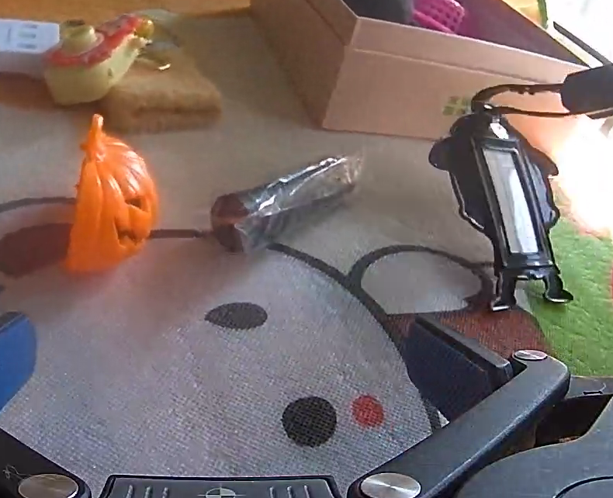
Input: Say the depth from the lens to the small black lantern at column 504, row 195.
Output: From where the picture was taken, the small black lantern at column 504, row 195 is about 25 centimetres away.
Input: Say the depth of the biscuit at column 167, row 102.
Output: From where the picture was taken, the biscuit at column 167, row 102 is about 27 centimetres away.
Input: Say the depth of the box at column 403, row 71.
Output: From where the picture was taken, the box at column 403, row 71 is about 31 centimetres away.
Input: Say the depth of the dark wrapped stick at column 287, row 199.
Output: From where the picture was taken, the dark wrapped stick at column 287, row 199 is about 23 centimetres away.
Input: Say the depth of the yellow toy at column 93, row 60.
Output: From where the picture was taken, the yellow toy at column 93, row 60 is about 26 centimetres away.
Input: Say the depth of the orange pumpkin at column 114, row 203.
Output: From where the picture was taken, the orange pumpkin at column 114, row 203 is about 18 centimetres away.
